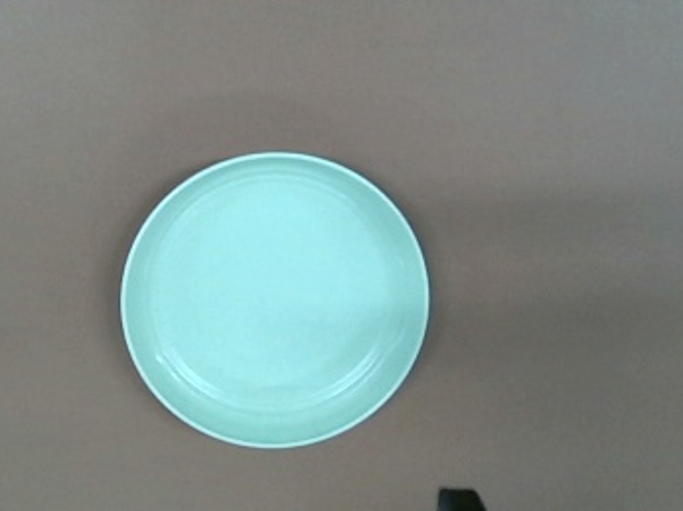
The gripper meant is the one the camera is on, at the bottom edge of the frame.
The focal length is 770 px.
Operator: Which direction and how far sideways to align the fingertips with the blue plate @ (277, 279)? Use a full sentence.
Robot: The TCP must translate sideways to align with the blue plate @ (277, 279), by 0.7 in to the right.
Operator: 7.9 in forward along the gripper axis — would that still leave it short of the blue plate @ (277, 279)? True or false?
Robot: true
